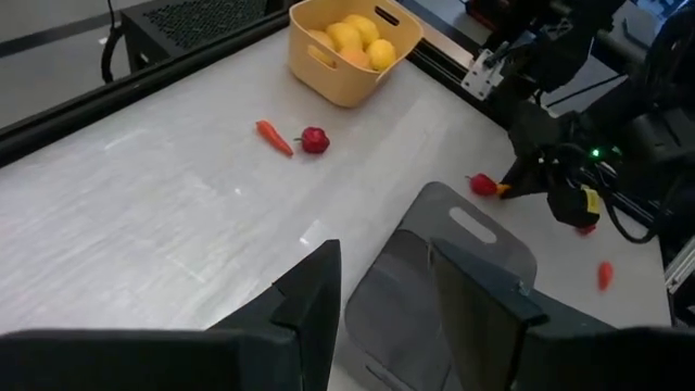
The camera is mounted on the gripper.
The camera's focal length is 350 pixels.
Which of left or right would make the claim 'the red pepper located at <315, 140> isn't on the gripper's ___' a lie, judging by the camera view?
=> left
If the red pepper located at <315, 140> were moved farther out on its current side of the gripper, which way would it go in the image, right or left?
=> left
